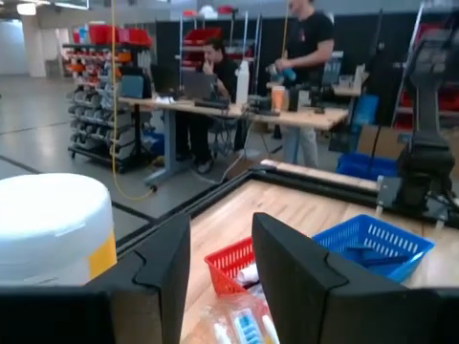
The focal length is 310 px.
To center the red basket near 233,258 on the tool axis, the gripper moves 4.4 cm to the right and 20.6 cm down.
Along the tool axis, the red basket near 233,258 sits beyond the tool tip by 27.6 cm.
